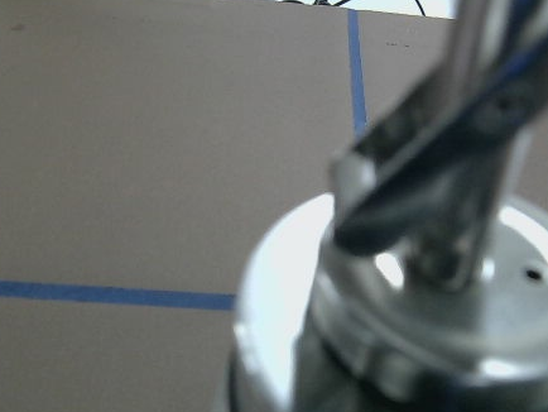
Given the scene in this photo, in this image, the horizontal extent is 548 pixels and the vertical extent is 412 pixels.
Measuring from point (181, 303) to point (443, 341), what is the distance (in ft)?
0.755

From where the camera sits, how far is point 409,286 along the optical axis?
7.0 centimetres

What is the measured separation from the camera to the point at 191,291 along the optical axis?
0.289 meters

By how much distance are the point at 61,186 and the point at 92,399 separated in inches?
5.82

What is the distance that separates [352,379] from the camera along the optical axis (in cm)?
7.2

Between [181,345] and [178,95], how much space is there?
0.747 ft

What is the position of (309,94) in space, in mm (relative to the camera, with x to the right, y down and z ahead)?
(28, -86, 453)

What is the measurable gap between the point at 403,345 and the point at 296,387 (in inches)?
0.62

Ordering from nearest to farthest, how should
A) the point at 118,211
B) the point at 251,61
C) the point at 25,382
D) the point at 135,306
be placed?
the point at 25,382 < the point at 135,306 < the point at 118,211 < the point at 251,61

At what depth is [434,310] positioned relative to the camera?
0.220ft

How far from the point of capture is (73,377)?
0.819 ft

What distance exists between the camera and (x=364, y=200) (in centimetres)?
6.3

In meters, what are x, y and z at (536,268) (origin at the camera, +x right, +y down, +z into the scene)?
(0.034, 0.008, 0.072)

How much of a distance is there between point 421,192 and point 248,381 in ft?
0.111

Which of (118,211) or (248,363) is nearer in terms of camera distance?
(248,363)

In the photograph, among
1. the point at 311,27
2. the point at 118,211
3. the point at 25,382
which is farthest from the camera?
the point at 311,27

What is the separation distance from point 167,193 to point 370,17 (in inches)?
13.24

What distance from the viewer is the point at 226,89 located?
450 mm

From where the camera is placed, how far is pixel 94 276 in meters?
0.295

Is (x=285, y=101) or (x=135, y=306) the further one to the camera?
(x=285, y=101)

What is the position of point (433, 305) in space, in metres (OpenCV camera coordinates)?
(0.019, 0.012, 0.068)

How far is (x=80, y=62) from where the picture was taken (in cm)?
47.0

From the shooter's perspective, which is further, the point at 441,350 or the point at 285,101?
the point at 285,101
